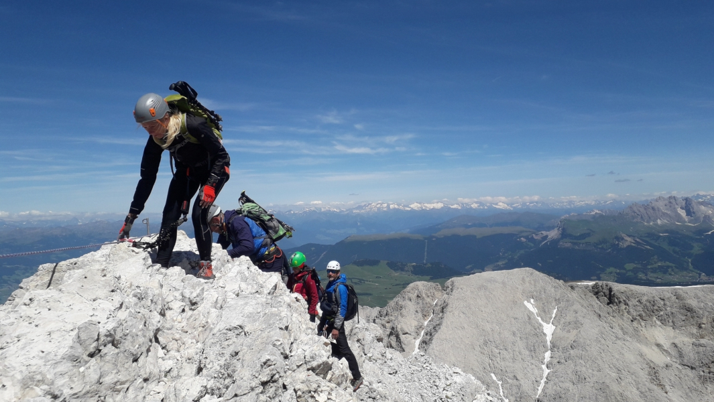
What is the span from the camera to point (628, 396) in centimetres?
2094

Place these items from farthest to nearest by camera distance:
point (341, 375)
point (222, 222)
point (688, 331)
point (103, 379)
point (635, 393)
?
point (688, 331) > point (635, 393) > point (222, 222) > point (341, 375) > point (103, 379)

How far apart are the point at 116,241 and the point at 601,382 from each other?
26.9 metres

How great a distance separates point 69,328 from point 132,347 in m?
0.98

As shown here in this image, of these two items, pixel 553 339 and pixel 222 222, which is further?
pixel 553 339

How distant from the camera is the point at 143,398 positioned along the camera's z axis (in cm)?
557

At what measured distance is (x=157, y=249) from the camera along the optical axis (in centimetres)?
897

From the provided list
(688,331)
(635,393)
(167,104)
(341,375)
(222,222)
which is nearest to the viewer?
(167,104)

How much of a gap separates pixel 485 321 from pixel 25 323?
28.3 meters

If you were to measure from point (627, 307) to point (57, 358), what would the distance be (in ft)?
115

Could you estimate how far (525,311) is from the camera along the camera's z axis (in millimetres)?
28906

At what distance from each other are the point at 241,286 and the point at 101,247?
4703 millimetres

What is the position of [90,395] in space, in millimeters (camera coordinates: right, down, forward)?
(-3708, 2706, 4859)

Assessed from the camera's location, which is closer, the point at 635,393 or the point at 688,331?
the point at 635,393

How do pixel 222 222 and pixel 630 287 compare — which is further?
pixel 630 287

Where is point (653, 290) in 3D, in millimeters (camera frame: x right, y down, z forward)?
(23289, 7034, 27484)

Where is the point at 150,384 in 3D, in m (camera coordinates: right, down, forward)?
(-3.45, 3.08, 5.84)

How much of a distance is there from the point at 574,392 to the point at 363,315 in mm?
17788

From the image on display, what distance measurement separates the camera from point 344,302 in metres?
10.1

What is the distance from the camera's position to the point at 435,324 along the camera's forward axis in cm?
2791

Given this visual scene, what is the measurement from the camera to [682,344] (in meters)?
24.3

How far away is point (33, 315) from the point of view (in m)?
5.18

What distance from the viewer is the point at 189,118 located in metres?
7.38
